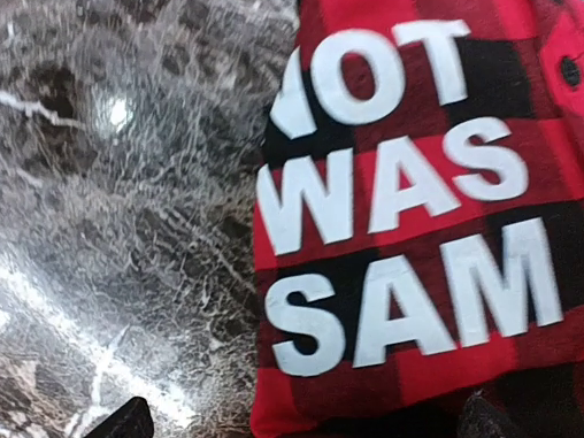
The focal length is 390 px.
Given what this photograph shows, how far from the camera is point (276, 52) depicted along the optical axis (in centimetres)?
18.3

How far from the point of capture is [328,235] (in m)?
0.141

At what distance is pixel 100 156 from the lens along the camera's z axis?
0.554 feet

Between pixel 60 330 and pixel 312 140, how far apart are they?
0.474 ft

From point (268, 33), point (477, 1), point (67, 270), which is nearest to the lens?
point (477, 1)

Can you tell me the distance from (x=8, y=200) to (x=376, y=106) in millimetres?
177

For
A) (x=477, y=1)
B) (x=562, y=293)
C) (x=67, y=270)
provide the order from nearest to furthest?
(x=562, y=293)
(x=477, y=1)
(x=67, y=270)

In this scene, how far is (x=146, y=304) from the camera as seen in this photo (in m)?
0.166

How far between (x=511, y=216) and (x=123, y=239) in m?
0.158

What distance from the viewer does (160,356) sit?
0.541 feet

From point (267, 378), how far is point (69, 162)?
0.133 meters

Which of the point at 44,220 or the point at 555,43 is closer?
the point at 555,43

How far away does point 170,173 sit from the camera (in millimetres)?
172

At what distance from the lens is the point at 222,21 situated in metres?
0.181

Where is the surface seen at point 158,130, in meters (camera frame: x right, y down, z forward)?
(-0.062, -0.041, 0.173)

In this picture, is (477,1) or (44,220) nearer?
(477,1)

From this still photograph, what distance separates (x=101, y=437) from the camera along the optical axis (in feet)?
0.230

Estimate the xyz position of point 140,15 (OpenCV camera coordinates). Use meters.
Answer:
(-0.079, -0.106, 0.176)

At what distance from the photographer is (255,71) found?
0.593 ft

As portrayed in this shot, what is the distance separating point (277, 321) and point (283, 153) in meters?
0.065

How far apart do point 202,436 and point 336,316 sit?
0.097 meters

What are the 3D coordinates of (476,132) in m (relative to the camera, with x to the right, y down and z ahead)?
(0.070, -0.033, 0.136)

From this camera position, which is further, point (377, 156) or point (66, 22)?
point (66, 22)
